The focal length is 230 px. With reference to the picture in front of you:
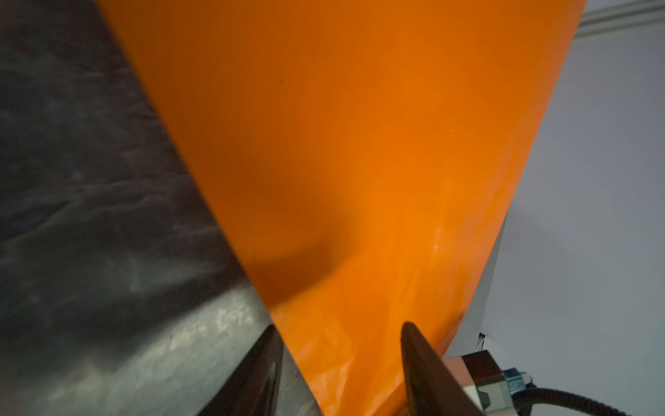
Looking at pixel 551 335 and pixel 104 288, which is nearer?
pixel 104 288

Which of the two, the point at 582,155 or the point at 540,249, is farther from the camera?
the point at 540,249

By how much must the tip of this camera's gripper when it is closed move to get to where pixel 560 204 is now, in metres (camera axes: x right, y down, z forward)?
(0.513, -0.052, 0.440)

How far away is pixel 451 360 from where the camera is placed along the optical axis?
0.21 m

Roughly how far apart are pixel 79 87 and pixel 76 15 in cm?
1.6

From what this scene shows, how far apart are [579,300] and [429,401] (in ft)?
2.35

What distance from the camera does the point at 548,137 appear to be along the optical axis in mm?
535

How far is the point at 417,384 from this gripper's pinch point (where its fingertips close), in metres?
0.03

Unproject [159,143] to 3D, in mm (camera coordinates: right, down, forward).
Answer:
(-58, -19, 76)

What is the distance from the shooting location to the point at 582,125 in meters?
0.49

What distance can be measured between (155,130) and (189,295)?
5.8 centimetres

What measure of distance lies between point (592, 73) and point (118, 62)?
2.454ft

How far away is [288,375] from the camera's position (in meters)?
0.14

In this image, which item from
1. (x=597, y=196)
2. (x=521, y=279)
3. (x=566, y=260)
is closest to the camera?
(x=597, y=196)

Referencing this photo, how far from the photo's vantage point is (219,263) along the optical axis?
97 millimetres

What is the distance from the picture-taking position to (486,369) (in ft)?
0.63

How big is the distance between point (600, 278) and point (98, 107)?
79.3cm

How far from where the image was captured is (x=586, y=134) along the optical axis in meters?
0.49

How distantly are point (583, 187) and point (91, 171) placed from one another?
74.7cm

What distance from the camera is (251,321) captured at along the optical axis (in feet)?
0.37

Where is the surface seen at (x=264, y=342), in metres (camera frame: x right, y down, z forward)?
(-0.024, 0.044, 0.079)

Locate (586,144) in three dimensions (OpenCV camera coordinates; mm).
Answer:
(531, -120, 494)

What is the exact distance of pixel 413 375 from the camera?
79 mm

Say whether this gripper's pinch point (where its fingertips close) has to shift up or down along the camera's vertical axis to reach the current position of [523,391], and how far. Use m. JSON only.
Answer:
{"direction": "down", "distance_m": 0.096}

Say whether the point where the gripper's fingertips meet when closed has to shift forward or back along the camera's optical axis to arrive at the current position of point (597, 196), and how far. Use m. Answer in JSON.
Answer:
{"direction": "forward", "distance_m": 0.399}

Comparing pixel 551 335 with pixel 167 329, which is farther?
pixel 551 335

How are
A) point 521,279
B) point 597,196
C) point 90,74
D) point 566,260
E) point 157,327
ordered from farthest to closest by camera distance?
point 521,279 → point 566,260 → point 597,196 → point 157,327 → point 90,74
